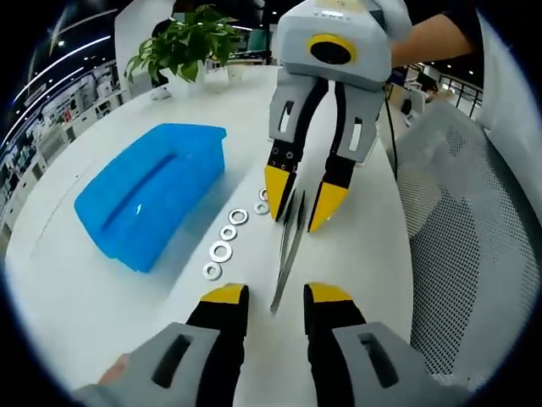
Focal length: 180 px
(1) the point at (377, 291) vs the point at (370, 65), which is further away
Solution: the point at (377, 291)
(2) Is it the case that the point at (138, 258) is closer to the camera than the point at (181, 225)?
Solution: yes
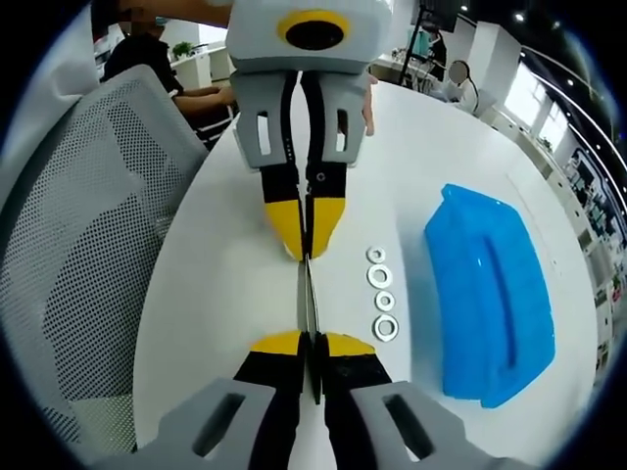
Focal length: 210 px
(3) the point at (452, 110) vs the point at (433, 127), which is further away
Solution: the point at (452, 110)
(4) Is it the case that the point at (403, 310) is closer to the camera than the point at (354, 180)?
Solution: yes
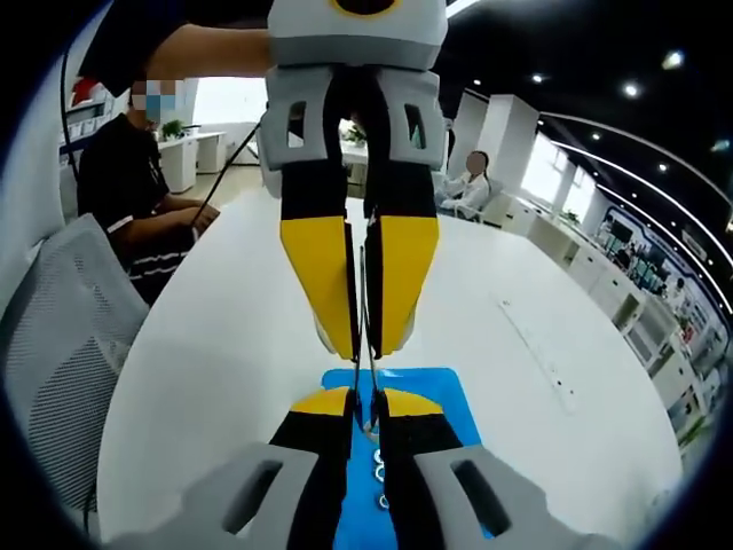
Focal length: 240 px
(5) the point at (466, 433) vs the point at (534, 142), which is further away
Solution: the point at (534, 142)
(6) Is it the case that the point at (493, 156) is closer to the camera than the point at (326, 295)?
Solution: no
